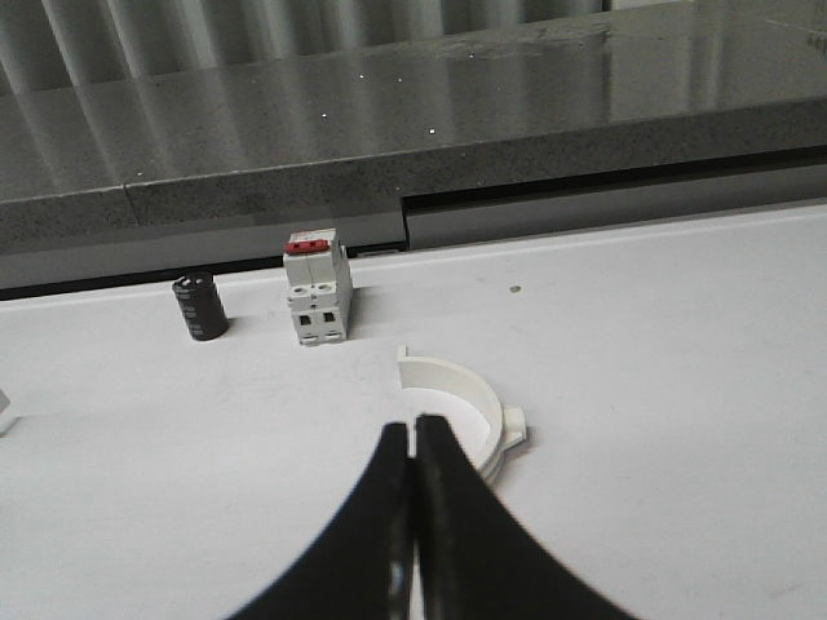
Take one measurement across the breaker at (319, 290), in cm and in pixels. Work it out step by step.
Real span ≈ 8.1 cm
Edge pixels: (313, 232), (325, 341)
Span in the image = √((325 − 313)² + (341 − 232)²) = 110 px
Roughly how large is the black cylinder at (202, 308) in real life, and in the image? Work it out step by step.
Real span ≈ 5.1 cm
Edge pixels: (189, 274), (213, 337)
Span in the image = √((213 − 189)² + (337 − 274)²) = 67 px
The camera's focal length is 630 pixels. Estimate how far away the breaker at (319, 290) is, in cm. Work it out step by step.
Distance from the camera = focal length × real span / span in the image = 630 × 8.1 / 110 = 46.4 cm
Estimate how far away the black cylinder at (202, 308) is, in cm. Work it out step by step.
Distance from the camera = focal length × real span / span in the image = 630 × 5.1 / 67 = 48.0 cm
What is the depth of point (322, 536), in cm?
7.7
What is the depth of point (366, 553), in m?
0.07
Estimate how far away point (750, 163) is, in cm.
56.0
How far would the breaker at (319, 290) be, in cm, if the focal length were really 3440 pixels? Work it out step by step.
Distance from the camera = focal length × real span / span in the image = 3440 × 8.1 / 110 = 253.3 cm
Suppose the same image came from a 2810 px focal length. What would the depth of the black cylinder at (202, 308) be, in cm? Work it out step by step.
Distance from the camera = focal length × real span / span in the image = 2810 × 5.1 / 67 = 213.9 cm
